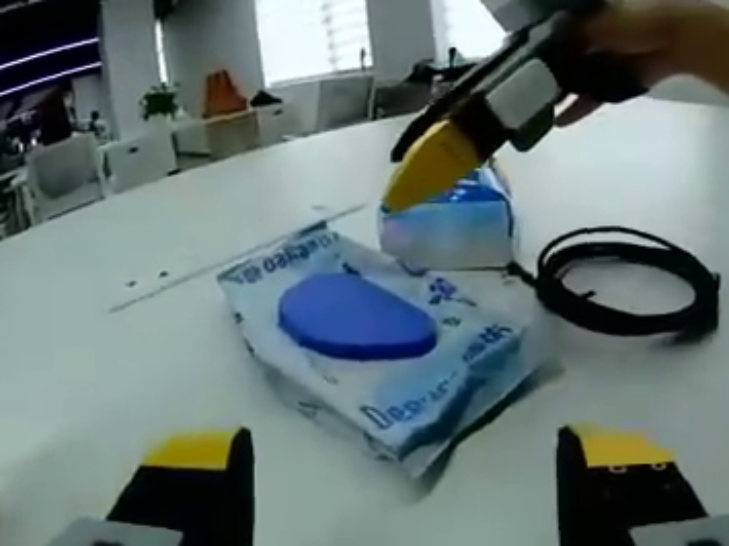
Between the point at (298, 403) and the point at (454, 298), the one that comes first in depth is the point at (298, 403).
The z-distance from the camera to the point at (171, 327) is 30.7 centimetres.
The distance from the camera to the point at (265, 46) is 403.7 centimetres.
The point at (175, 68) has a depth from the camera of 507.1 centimetres.
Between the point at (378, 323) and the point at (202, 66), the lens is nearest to the point at (378, 323).
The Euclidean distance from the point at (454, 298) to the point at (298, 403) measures 12.0 centimetres.
